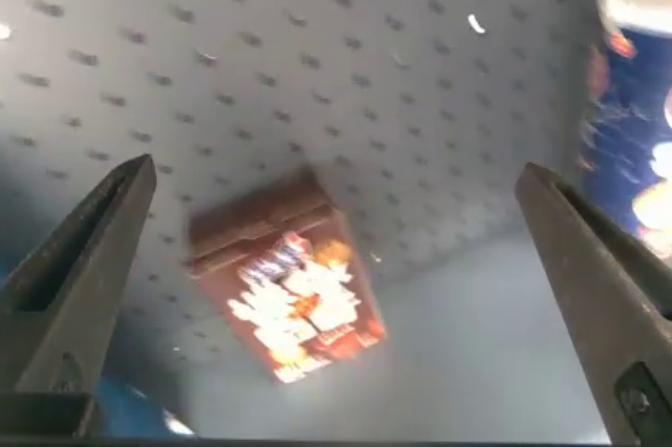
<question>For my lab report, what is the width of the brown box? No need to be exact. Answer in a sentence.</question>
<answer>Edge to edge, the brown box spans 9cm.</answer>
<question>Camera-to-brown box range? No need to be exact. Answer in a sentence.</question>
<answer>The picture puts the brown box at a depth of 27cm.</answer>
